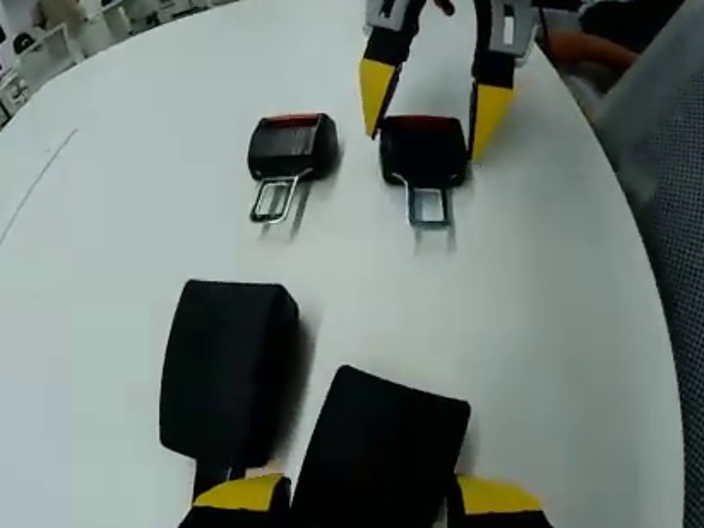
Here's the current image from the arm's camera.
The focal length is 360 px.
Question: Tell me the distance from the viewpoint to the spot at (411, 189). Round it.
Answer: approximately 20 cm

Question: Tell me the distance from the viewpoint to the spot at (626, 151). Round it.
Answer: approximately 22 cm

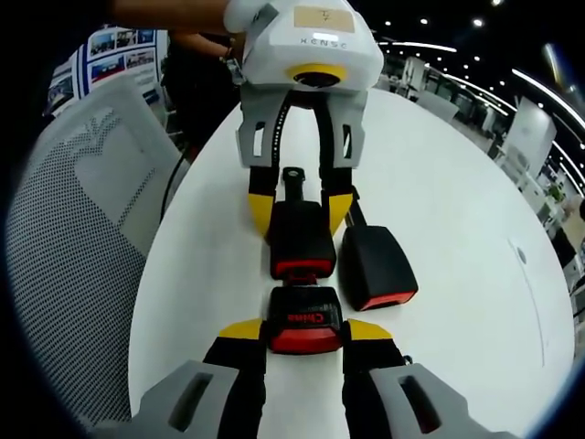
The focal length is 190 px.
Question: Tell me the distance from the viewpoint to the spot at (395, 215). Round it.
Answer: approximately 23 cm

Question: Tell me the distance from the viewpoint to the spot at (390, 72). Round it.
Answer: approximately 330 cm

